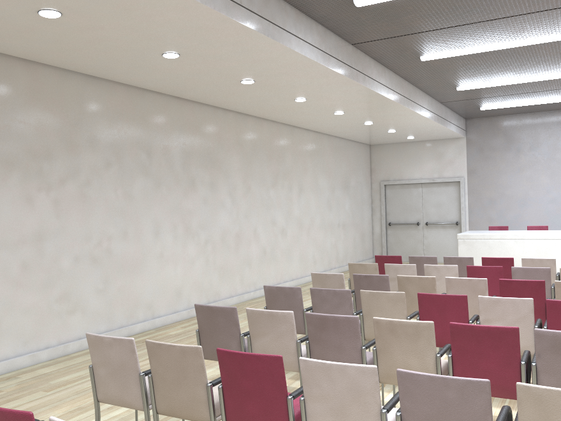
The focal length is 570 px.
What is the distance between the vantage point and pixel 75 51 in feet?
20.3

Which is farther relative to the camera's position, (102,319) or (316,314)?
(102,319)

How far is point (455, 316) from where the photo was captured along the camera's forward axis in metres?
5.17

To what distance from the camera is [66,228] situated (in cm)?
695

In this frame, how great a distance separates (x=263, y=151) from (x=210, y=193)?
2058 mm

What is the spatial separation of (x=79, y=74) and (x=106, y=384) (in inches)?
182

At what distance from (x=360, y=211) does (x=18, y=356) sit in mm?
11205

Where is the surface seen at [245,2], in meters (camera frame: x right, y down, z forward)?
(-0.34, -2.03, 5.51)

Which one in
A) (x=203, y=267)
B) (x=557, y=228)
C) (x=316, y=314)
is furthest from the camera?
(x=557, y=228)

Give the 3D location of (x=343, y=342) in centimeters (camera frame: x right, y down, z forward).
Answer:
(48, 101, 434)

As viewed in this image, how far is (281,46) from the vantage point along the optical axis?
627cm

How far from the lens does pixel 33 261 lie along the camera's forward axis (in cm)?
652

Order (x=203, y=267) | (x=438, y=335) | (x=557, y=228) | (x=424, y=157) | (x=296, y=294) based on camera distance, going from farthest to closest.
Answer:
(x=424, y=157), (x=557, y=228), (x=203, y=267), (x=296, y=294), (x=438, y=335)

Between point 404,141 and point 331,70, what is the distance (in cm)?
935

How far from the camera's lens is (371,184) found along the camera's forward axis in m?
17.0

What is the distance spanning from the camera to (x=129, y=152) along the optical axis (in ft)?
26.1

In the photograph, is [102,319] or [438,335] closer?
[438,335]

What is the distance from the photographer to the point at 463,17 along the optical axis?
7014 mm

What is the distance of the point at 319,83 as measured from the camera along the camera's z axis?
823 cm

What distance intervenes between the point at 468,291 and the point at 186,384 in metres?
3.81

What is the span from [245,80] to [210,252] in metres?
3.18

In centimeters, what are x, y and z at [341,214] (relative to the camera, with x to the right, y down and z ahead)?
(159, 11, 1484)

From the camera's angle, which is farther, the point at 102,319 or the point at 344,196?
the point at 344,196
